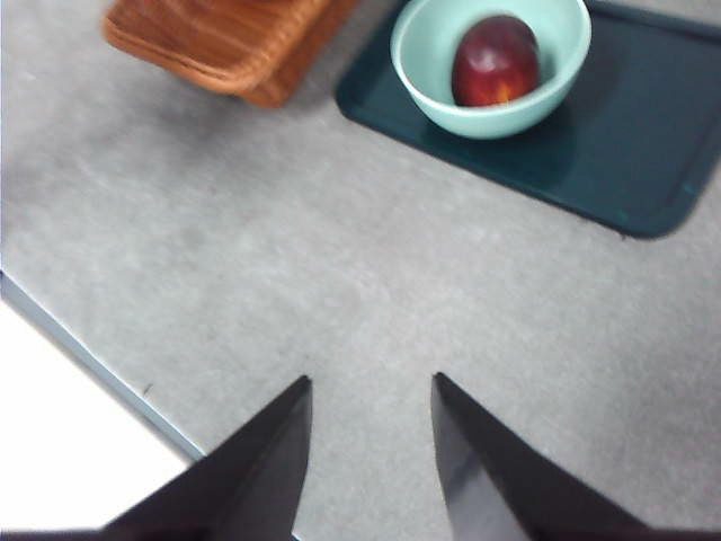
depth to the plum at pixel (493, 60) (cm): 31.4
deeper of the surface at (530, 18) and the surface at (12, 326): surface at (12, 326)
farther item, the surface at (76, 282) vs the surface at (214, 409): surface at (76, 282)
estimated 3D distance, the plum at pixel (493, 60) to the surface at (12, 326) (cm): 41.7
